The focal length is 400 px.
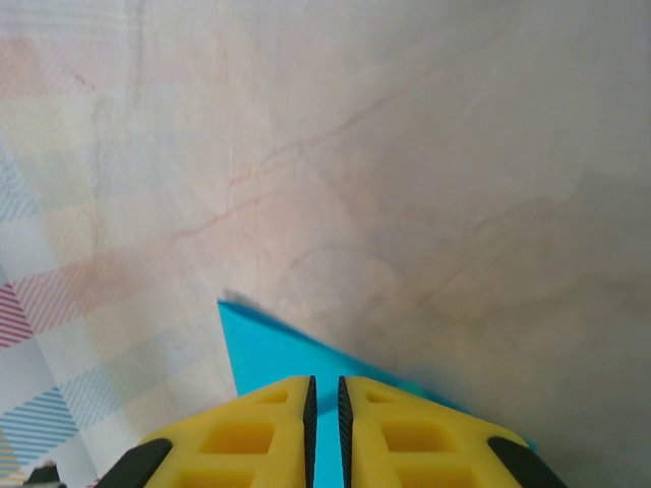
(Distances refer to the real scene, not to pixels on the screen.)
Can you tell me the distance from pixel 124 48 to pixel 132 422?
27.8cm

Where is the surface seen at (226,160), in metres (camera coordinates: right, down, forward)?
(-0.025, -0.022, 0.104)

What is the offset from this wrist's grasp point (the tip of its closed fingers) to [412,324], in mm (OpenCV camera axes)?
(17, -19, -13)

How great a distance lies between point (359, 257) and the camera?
0.275 ft

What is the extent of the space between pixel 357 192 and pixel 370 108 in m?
0.016

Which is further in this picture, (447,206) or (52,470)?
(52,470)

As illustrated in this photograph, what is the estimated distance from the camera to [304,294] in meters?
0.101

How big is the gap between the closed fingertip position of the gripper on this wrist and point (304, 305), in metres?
0.023

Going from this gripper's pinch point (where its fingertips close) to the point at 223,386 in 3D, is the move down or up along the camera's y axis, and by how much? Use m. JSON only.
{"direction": "down", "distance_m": 0.021}

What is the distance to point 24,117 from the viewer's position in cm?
21.9

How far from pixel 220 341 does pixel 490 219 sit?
0.110 meters

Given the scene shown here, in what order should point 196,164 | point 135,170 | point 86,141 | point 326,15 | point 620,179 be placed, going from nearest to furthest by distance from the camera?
point 620,179, point 326,15, point 196,164, point 135,170, point 86,141

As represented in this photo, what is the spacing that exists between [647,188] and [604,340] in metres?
0.022

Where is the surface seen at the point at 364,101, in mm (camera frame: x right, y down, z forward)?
(8, -25, 70)

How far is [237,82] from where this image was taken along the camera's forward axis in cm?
9.1

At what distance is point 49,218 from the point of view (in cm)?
26.0

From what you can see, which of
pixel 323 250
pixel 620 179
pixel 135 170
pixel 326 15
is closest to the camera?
pixel 620 179

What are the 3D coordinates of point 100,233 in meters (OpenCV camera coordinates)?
(-0.109, -0.006, 0.197)

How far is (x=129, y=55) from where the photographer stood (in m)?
0.120

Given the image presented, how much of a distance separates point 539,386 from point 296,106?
6.8cm

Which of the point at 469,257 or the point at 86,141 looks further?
the point at 86,141

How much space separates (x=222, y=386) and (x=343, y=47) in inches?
5.28

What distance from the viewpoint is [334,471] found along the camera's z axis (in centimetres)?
12.0

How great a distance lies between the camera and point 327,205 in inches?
3.34

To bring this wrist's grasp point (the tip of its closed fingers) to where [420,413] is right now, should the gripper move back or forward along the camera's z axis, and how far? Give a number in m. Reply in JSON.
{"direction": "back", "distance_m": 0.023}

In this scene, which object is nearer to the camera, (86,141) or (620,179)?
(620,179)

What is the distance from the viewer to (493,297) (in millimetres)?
66
